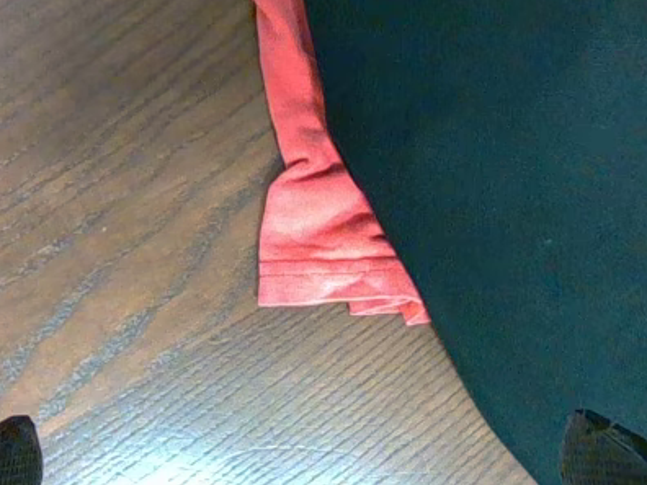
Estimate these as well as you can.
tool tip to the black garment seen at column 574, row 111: 22 cm
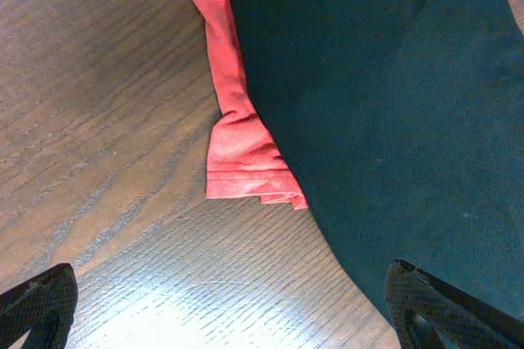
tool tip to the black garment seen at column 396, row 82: 22 cm
